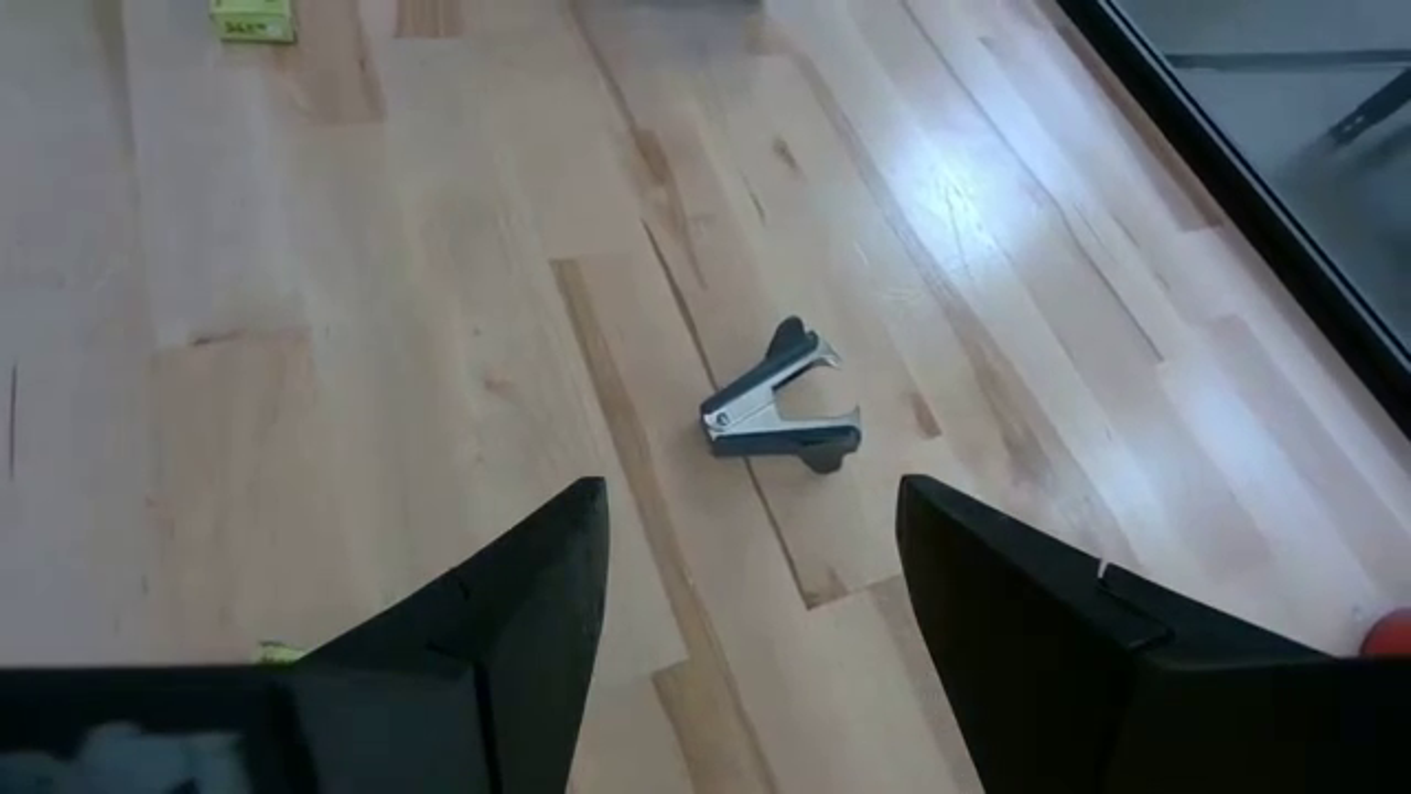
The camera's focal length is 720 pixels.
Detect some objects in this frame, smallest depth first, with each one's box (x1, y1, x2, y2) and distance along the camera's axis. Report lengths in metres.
1. small yellow-green object: [256, 642, 306, 666], 0.185 m
2. red round object: [1362, 609, 1411, 657], 0.303 m

